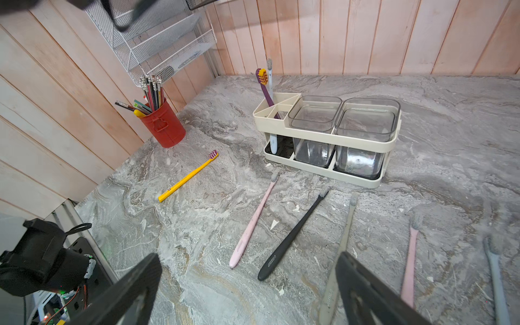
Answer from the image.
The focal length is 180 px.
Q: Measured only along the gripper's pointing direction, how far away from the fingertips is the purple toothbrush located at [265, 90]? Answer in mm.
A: 296 millimetres
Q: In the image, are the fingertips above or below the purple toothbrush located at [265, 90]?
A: below
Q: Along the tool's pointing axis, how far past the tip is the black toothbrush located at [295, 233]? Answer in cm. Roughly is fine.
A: 16 centimetres
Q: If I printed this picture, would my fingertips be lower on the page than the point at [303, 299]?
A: no
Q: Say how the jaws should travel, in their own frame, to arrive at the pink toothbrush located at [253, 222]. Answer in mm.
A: right 5 millimetres, down 158 millimetres and forward 191 millimetres
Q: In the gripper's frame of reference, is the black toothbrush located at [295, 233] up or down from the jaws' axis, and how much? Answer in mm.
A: down 148 millimetres
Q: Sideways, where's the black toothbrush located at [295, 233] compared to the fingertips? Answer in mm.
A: right 74 millimetres
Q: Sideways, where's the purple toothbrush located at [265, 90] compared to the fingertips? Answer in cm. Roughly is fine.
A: right 3 centimetres
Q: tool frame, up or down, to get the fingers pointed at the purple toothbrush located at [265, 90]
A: up
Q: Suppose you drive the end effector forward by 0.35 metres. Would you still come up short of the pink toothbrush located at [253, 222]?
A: no
